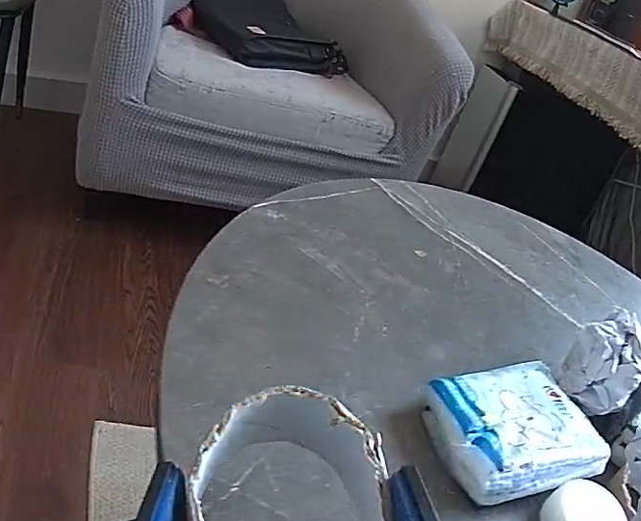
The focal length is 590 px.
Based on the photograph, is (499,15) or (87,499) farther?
(499,15)

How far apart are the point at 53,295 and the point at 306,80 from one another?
64.1 centimetres

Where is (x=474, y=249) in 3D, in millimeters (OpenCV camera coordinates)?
(102, -8, 385)

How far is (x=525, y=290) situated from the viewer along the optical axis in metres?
0.363

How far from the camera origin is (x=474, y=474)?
199 mm

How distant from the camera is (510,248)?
1.345 feet

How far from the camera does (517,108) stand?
151.8cm

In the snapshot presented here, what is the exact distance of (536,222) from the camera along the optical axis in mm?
476

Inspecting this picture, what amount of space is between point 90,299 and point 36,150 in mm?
582

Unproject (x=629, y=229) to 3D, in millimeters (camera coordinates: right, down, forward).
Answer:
(939, -115, 1624)

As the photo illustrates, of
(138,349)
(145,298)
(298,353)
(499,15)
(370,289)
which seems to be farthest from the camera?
(499,15)

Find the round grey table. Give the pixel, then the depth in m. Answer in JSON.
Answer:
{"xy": [368, 290], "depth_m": 0.296}

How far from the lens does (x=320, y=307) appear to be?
0.270 metres

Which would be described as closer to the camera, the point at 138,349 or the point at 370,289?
the point at 370,289

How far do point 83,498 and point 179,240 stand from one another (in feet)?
2.104

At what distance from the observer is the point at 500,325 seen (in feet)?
1.039

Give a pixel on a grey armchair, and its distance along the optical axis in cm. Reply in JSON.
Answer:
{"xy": [271, 78], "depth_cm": 109.9}

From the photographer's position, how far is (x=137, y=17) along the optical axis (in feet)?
2.858

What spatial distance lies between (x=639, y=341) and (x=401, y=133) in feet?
3.061
